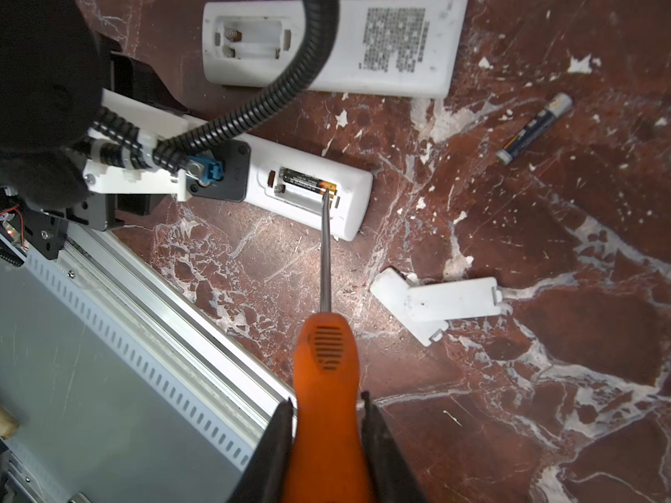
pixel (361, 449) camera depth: 0.08 meters
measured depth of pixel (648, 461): 0.20 meters
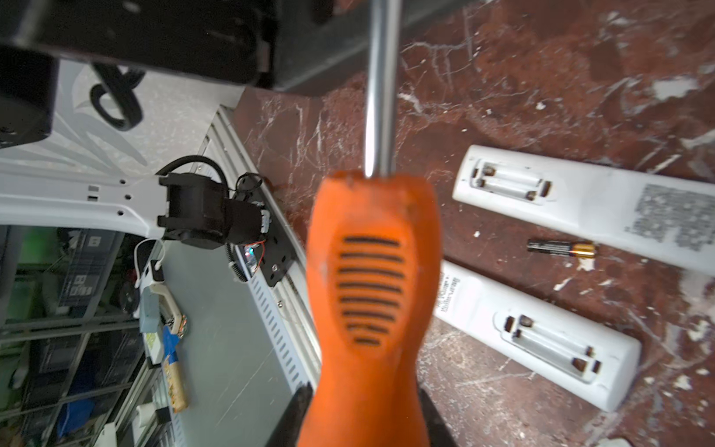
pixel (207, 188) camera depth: 0.38 meters
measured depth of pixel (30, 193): 0.29 meters
